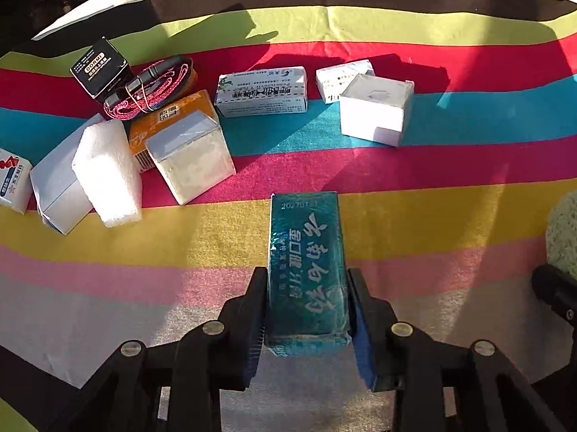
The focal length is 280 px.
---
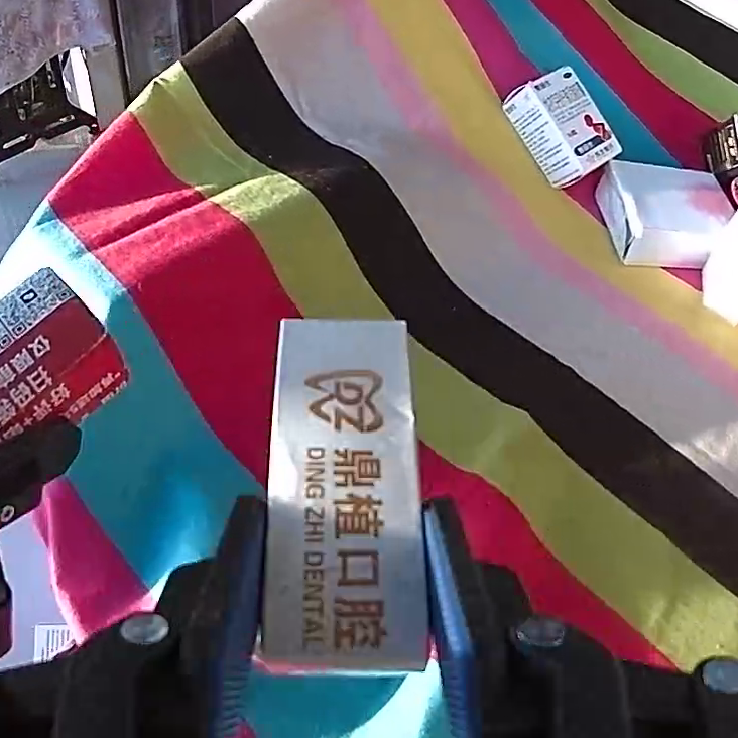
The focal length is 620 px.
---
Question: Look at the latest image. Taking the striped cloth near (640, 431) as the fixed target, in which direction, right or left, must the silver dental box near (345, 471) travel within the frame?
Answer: Right

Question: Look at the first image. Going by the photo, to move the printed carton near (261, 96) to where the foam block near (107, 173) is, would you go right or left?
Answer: Left

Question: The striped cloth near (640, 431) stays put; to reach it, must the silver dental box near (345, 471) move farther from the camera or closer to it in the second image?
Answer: Farther

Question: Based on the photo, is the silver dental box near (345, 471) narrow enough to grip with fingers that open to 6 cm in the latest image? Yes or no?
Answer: Yes

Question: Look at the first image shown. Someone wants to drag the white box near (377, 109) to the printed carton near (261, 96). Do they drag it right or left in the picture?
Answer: Left

